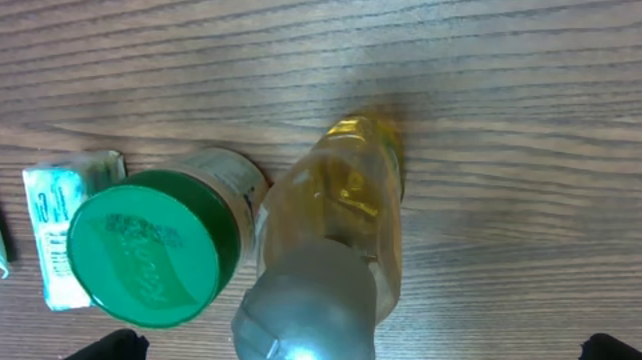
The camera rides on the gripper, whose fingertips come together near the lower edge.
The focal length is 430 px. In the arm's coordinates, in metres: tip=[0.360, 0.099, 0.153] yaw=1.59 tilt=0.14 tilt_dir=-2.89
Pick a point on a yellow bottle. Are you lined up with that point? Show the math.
Yellow bottle: at (333, 251)
Going straight down, the gripper lands at: (372, 353)
Gap right in the picture ≈ -0.010 m
Gap up in the picture ≈ 0.017 m
Picture right, in the arm's axes = (cos(yaw), sin(yaw)) = (cos(1.59), sin(1.59)) = (-0.019, 1.000)
Picture up, in the arm's axes = (-sin(yaw), cos(yaw)) = (-1.000, -0.019)
Move = gap right · picture right + gap up · picture up = -0.010 · (-0.019, 1.000) + 0.017 · (-1.000, -0.019) = (-0.017, -0.010) m
Target = tip + move = (0.360, 0.099) + (-0.017, -0.010) = (0.343, 0.089) m
Distance to move = √((-0.017)² + (-0.010)²) = 0.01972 m
Lined up (within 0.02 m)? 0.01972 < 0.02, so yes
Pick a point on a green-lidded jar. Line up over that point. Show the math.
Green-lidded jar: at (152, 251)
Going straight down, the gripper lands at: (372, 353)
Gap right in the picture ≈ -0.093 m
Gap up in the picture ≈ -0.013 m, after correcting for the viewing angle (in raw pixels, the point is above the landing spot)
Picture right, in the arm's axes = (cos(yaw), sin(yaw)) = (cos(1.59), sin(1.59)) = (-0.019, 1.000)
Picture up, in the arm's axes = (-sin(yaw), cos(yaw)) = (-1.000, -0.019)
Move = gap right · picture right + gap up · picture up = -0.093 · (-0.019, 1.000) + (-0.013) · (-1.000, -0.019) = (0.015, -0.093) m
Target = tip + move = (0.360, 0.099) + (0.015, -0.093) = (0.375, 0.006) m
Distance to move = √(0.015² + (-0.093)²) = 0.094 m
Lined up before the move (within 0.02 m)? 0.094 ≥ 0.02, so no
